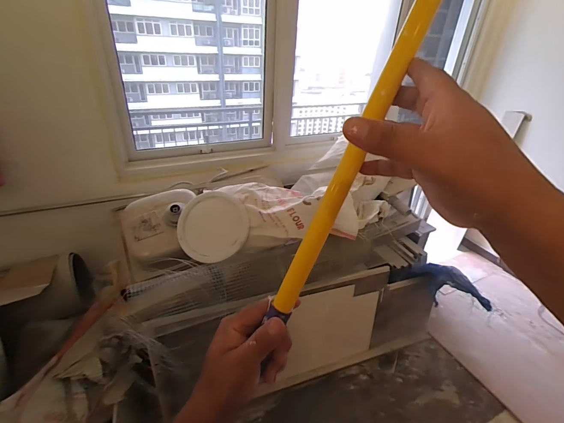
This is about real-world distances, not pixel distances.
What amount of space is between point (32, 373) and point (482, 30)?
3329mm

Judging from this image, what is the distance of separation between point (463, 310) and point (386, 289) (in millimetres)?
636

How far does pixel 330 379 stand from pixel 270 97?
157.5cm

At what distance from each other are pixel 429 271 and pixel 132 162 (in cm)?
160.6

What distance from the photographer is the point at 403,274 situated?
1681 millimetres

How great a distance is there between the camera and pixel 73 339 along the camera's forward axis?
51.32 inches

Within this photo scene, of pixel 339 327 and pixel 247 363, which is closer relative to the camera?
pixel 247 363

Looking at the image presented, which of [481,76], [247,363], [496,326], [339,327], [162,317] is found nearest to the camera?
[247,363]

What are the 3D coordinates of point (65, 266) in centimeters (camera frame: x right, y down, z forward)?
(-99.9, 25.3, 136.9)

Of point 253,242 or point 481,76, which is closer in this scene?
point 253,242

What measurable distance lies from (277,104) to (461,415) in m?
1.83

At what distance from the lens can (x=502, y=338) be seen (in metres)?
1.61

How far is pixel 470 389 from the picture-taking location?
1.48 meters

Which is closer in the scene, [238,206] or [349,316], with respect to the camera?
[238,206]

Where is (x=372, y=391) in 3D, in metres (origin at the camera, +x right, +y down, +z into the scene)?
(0.463, 0.923, 1.523)

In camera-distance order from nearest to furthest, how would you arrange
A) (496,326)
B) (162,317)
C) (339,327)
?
(162,317) → (339,327) → (496,326)

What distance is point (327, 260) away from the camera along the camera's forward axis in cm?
140.7

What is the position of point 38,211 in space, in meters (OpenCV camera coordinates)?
(-1.223, 0.000, 1.490)

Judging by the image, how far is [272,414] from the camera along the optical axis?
1.39 meters

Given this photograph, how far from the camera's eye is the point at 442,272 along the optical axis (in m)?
1.48

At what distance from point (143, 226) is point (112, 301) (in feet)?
1.42

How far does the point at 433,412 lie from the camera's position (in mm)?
1395

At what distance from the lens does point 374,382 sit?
1571mm
